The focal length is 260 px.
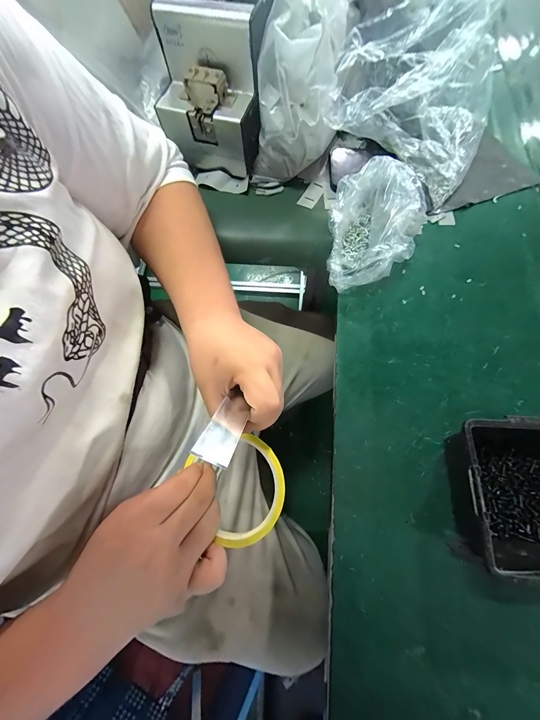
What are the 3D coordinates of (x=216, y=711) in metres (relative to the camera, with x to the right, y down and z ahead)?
(-0.152, 0.998, 0.748)

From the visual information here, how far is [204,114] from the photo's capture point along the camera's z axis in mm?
344

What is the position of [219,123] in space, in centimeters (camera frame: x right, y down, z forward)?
(-6.5, -30.7, 34.2)

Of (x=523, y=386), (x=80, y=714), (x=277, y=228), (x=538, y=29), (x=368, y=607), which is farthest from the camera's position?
(x=538, y=29)

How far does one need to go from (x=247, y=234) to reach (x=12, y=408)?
33.9 cm

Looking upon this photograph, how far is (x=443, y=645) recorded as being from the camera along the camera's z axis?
0.238 m

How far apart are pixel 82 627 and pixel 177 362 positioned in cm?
23.1

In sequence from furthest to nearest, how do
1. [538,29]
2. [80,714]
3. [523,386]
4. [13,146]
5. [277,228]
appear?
[538,29] > [80,714] > [277,228] > [523,386] > [13,146]

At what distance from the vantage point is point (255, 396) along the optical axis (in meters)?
0.202

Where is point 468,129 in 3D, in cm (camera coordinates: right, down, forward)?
(30.8, -35.8, 40.8)

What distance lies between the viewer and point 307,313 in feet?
1.793

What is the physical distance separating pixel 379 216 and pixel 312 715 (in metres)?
1.227

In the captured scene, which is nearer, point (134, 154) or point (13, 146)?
point (13, 146)

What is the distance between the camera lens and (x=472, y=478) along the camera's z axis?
0.219 meters

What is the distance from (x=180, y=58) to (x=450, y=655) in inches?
28.34

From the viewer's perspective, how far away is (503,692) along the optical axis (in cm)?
22.4

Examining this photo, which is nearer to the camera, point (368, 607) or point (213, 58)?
point (368, 607)

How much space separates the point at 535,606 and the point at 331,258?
40.9cm

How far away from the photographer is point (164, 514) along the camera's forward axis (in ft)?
0.651

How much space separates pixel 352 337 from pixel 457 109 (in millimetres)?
414

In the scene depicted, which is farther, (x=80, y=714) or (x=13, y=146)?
(x=80, y=714)

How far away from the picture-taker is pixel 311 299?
1.792 feet

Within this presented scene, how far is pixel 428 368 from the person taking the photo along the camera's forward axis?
0.311m
